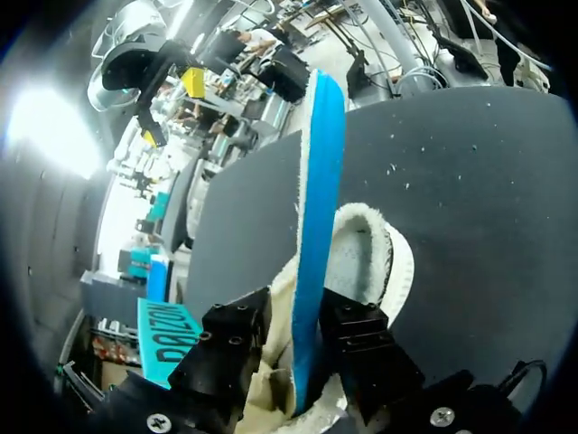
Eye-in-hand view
> The spot at [408, 325] and the insole at [321, 182]: which one is nearer to the camera?
the insole at [321, 182]
> Is the distance from the camera to the spot at [264, 193] smaller than the distance from the camera to the spot at [175, 212]?
yes
> Depth to the spot at [223, 207], please. [inches]
approximately 16.6 in
> Need depth of the spot at [417, 297] from the camera. [inches]
approximately 4.5 in
> Let me know the depth of the spot at [215, 99]. [inches]
approximately 61.6 in
> Find the distance between the spot at [173, 344] and the camera. [inches]
approximately 9.5 in
> Distance from the insole at [321, 182] to the spot at [215, 99]? [inches]
approximately 83.7 in
